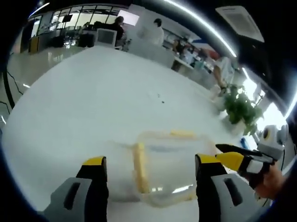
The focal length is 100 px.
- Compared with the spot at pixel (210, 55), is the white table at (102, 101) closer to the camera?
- Yes.
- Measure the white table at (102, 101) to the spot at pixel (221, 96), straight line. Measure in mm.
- 822 mm.
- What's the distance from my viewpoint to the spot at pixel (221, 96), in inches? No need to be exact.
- 26 in.
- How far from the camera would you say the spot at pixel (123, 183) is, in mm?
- 127 mm.
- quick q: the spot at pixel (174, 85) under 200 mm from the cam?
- No.
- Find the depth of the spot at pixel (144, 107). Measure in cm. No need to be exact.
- 29 cm.
